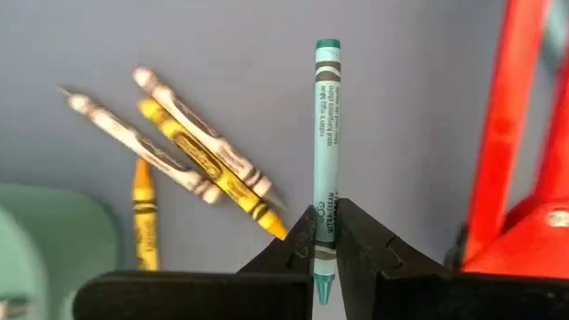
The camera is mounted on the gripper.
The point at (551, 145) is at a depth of 0.106 m.
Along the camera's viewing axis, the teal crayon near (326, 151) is 0.098 m out.
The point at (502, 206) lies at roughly 0.112 m from the camera.
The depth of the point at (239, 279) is 0.035 m.
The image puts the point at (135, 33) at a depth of 0.138 m.
